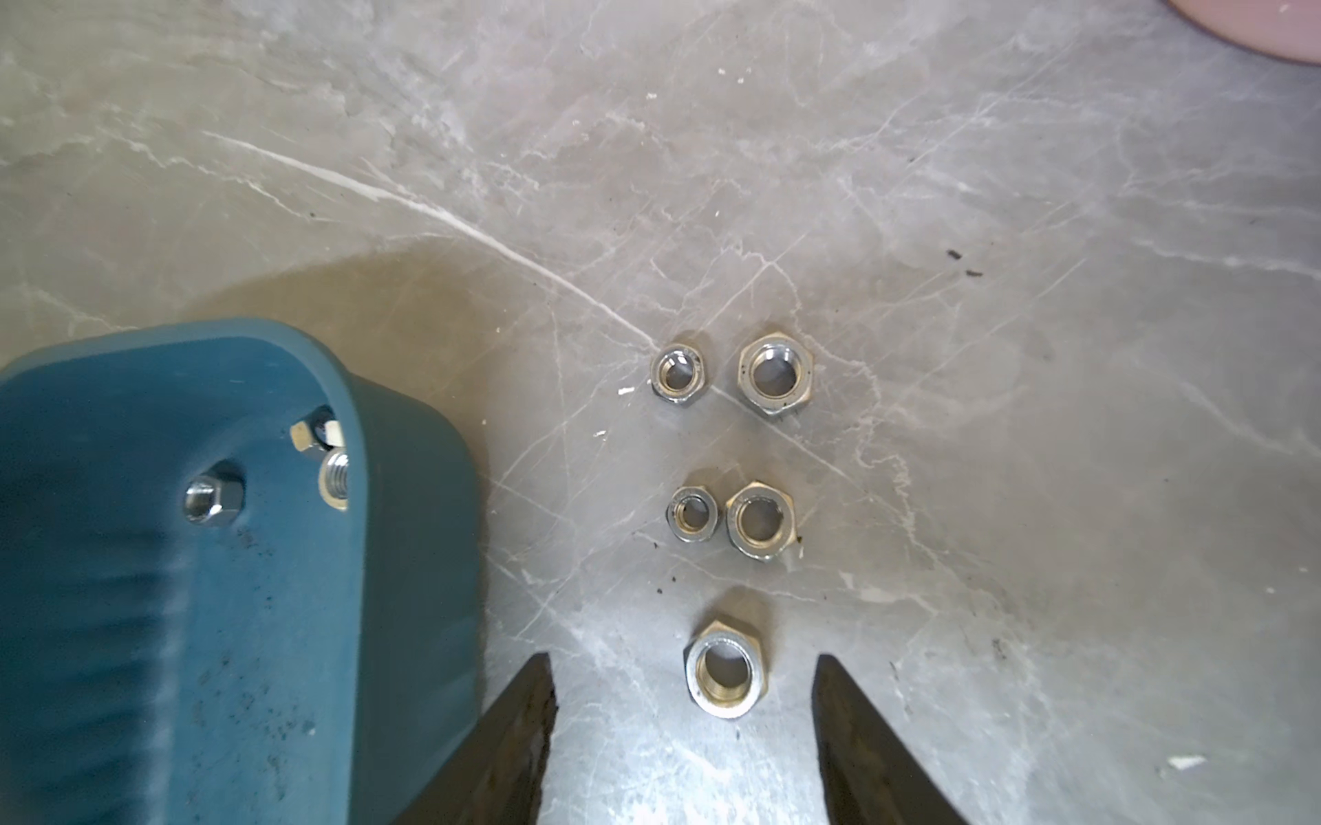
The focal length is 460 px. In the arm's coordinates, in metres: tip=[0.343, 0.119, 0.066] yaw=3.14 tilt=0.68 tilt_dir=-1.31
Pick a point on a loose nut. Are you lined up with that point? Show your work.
Loose nut: pixel (726, 667)
Spot straight below the gripper: (710, 623)
Gap right in the image: about 0.004 m
Gap up in the image: about -0.013 m
Image right, in the arm's axes = (cos(yaw), sin(yaw)) = (cos(3.14), sin(3.14)) = (-1.000, 0.002)
Image up, in the arm's axes = (-sin(yaw), cos(yaw)) = (-0.002, -1.000)
Move = gap right * image right + gap up * image up = 0.004 * (-1.000, 0.002) + (-0.013) * (-0.002, -1.000) = (-0.004, 0.013) m
New position = tip + move = (0.343, 0.119) + (-0.004, 0.013) = (0.339, 0.132) m
Distance to move = sqrt((-0.004)^2 + 0.013^2) = 0.014 m
Lined up (within 0.02 m)? 0.014 < 0.02, so yes
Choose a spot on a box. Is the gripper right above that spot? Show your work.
Box: pixel (179, 642)
Spot straight below the gripper: (710, 623)
Gap right in the image: about -0.214 m
Gap up in the image: about -0.017 m
Image right, in the arm's axes = (cos(yaw), sin(yaw)) = (cos(3.14), sin(3.14)) = (-1.000, 0.002)
Image up, in the arm's axes = (-sin(yaw), cos(yaw)) = (-0.002, -1.000)
Move = gap right * image right + gap up * image up = -0.214 * (-1.000, 0.002) + (-0.017) * (-0.002, -1.000) = (0.214, 0.017) m
New position = tip + move = (0.343, 0.119) + (0.214, 0.017) = (0.557, 0.136) m
Distance to move = sqrt(0.214^2 + 0.017^2) = 0.215 m
Lined up (within 0.02 m)? 0.215 >= 0.02, so no
